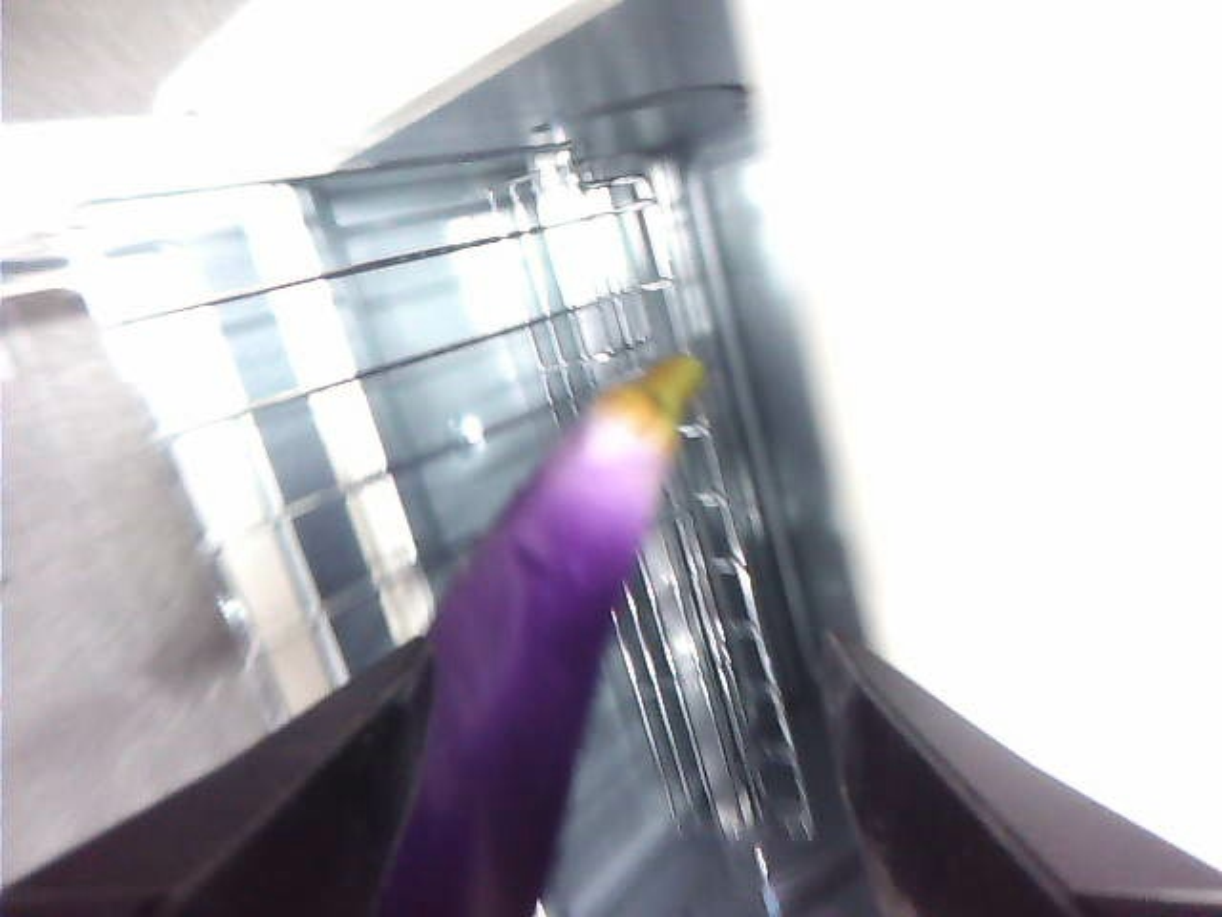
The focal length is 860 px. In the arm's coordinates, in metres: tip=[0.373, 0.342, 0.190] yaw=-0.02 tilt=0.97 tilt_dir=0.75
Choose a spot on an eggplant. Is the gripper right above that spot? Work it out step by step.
Eggplant: at (545, 633)
Going straight down, the gripper lands at: (182, 658)
Error right in the picture ≈ 0.029 m
Error up in the picture ≈ 0.006 m
Picture right, in the arm's axes = (cos(yaw), sin(yaw)) = (cos(-0.02), sin(-0.02)) = (1.000, -0.020)
Picture up, in the arm's axes = (-sin(yaw), cos(yaw)) = (0.020, 1.000)
Move = error right * picture right + error up * picture up = 0.029 * (1.000, -0.020) + 0.006 * (0.020, 1.000) = (0.029, 0.005) m
Target = tip + move = (0.373, 0.342) + (0.029, 0.005) = (0.402, 0.347) m
Length of the move = sqrt(0.029^2 + 0.005^2) = 0.029 m
Lined up (within 0.02 m)? 0.029 >= 0.02, so no
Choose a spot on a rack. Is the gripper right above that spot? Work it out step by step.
Rack: at (726, 633)
Going straight down, the gripper lands at: (182, 658)
Error right in the picture ≈ 0.176 m
Error up in the picture ≈ 0.012 m
Picture right, in the arm's axes = (cos(yaw), sin(yaw)) = (cos(-0.02), sin(-0.02)) = (1.000, -0.020)
Picture up, in the arm's axes = (-sin(yaw), cos(yaw)) = (0.020, 1.000)
Move = error right * picture right + error up * picture up = 0.176 * (1.000, -0.020) + 0.012 * (0.020, 1.000) = (0.176, 0.008) m
Target = tip + move = (0.373, 0.342) + (0.176, 0.008) = (0.549, 0.350) m
Length of the move = sqrt(0.176^2 + 0.008^2) = 0.176 m
Lined up (within 0.02 m)? 0.176 >= 0.02, so no
